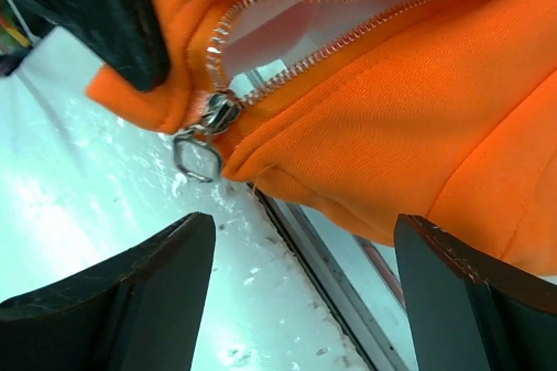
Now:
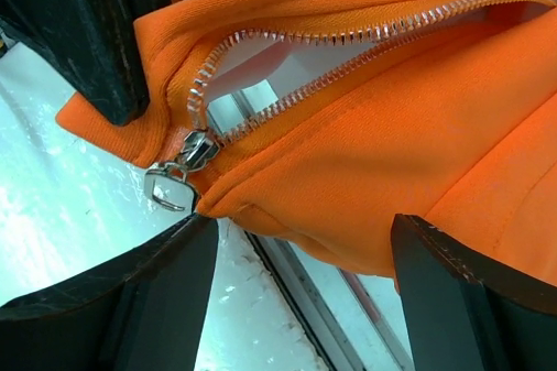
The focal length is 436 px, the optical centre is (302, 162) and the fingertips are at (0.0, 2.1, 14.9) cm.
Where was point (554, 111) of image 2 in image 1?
out of view
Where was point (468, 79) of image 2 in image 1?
[486, 35]
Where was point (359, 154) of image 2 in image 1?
[378, 113]
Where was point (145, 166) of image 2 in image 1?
[171, 132]
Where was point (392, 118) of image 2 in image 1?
[410, 76]
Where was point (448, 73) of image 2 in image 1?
[466, 29]
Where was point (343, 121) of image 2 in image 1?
[361, 81]
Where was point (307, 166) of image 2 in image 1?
[327, 126]
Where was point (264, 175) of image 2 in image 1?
[285, 136]
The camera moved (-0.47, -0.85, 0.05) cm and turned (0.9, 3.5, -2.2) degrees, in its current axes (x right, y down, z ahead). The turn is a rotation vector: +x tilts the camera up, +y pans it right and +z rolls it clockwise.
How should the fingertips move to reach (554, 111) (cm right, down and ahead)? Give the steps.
Same point in image 1: out of view, so can't triangulate
Estimated depth ≈ 16.4 cm
Right of the camera = (x - centre x) × depth / focal length = (554 - 302) × 16.4 / 436 = 9.5 cm
Down from the camera = (y - centre y) × depth / focal length = (111 - 162) × 16.4 / 436 = -1.9 cm
Offset = (right, down, depth) - fingertips = (9.5, -1.9, 16.4) - (0.0, 2.1, 14.9) = (9.5, -4.0, 1.5) cm
Would closing now pinch that exact spot? no
